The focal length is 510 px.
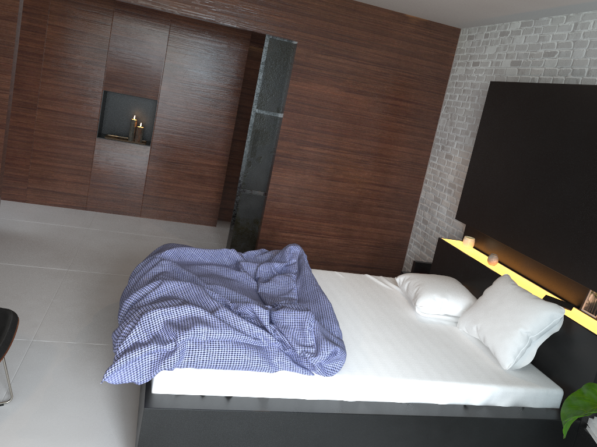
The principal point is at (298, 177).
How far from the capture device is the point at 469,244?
3883mm

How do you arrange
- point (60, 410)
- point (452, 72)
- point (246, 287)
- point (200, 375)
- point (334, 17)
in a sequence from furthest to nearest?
point (452, 72) > point (334, 17) > point (246, 287) > point (60, 410) > point (200, 375)

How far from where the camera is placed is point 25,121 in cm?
520

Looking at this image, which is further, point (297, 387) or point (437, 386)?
point (437, 386)

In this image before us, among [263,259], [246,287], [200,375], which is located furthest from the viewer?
[263,259]

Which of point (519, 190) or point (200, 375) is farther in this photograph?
point (519, 190)

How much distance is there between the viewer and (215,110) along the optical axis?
563cm

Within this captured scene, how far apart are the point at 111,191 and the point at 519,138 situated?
408 centimetres

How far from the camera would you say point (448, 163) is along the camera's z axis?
4671 mm

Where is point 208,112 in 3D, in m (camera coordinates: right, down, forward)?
(-0.98, -0.71, 5.62)

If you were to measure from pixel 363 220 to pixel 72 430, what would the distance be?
3.22m

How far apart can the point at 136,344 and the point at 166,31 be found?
3962mm

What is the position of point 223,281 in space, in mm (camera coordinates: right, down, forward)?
(-427, 596, 2937)

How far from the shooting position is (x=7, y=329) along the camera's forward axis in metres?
2.21

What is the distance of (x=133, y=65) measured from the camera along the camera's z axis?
17.5 feet

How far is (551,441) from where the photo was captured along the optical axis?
2.58 metres

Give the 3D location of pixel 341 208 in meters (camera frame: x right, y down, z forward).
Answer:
(0.41, 0.29, 4.88)

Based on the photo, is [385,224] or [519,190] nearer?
[519,190]

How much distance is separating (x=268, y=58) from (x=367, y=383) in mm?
3005

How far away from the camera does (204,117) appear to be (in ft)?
18.4

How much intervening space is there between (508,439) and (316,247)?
261 cm

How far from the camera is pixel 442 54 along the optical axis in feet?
15.8

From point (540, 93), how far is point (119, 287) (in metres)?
3.26
